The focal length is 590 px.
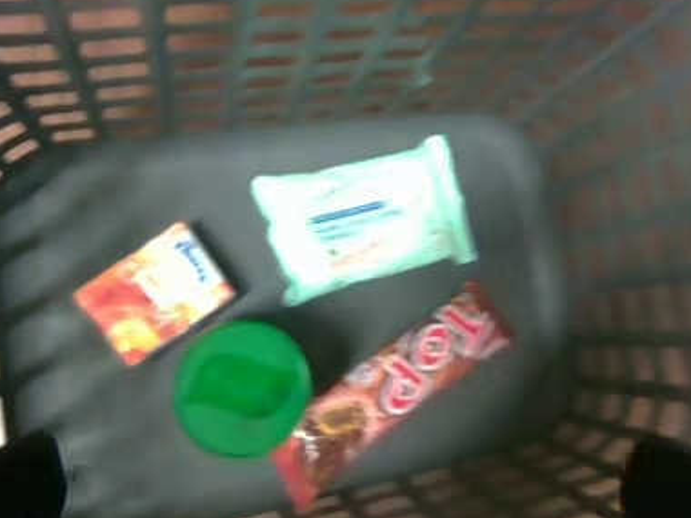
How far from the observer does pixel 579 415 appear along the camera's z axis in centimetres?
39.3

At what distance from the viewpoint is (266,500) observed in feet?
1.15

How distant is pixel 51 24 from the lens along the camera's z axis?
229 mm

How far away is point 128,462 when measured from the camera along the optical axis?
343 mm

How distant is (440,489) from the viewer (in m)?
0.34

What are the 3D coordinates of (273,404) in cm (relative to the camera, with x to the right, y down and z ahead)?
(-3.5, 7.0, 28.4)

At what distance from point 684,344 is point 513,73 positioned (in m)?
0.19

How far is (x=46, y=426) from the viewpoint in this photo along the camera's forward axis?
1.096ft

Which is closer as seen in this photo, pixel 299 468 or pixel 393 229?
pixel 299 468

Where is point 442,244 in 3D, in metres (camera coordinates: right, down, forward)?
(0.063, -0.009, 0.386)

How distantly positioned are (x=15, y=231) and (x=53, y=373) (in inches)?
3.35

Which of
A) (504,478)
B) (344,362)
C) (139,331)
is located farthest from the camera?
(344,362)

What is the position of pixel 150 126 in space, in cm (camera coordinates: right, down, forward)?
(-11.2, -7.6, 33.6)

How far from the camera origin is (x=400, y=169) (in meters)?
0.39

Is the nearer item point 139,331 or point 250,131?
point 139,331

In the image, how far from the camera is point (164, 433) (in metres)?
0.35

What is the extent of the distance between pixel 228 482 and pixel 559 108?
31.8 cm

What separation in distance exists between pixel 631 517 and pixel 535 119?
355 millimetres

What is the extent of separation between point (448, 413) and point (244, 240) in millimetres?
172

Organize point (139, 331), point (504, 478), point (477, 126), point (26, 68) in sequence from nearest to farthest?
1. point (26, 68)
2. point (139, 331)
3. point (504, 478)
4. point (477, 126)

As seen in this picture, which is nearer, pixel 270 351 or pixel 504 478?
pixel 270 351

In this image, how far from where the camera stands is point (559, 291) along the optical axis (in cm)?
41.4
